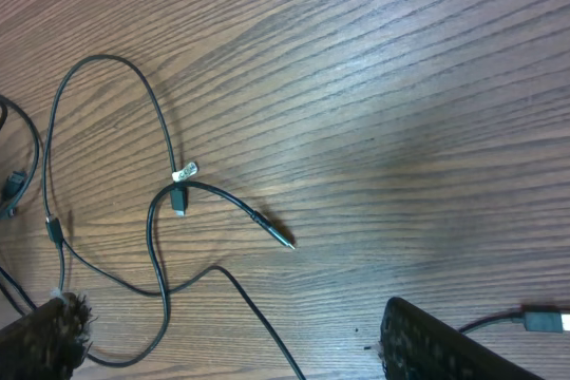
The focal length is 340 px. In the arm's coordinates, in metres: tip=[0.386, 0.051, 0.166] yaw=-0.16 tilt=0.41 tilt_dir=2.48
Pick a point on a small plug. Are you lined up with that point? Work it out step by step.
Small plug: at (257, 216)
Spot straight below the gripper: (323, 184)
Error right in the image ≈ -0.051 m
Error up in the image ≈ -0.030 m
Image right, in the arm's axes = (cos(yaw), sin(yaw)) = (cos(-0.16), sin(-0.16)) = (0.987, -0.159)
Image up, in the arm's axes = (-sin(yaw), cos(yaw)) = (0.159, 0.987)
Move = error right × image right + error up × image up = -0.051 × (0.987, -0.159) + (-0.030) × (0.159, 0.987) = (-0.055, -0.022) m
New position = tip + move = (0.386, 0.051) + (-0.055, -0.022) = (0.331, 0.029) m
Length of the move = √((-0.055)² + (-0.022)²) = 0.059 m
Lined up (within 0.02 m)? 0.059 ≥ 0.02, so no
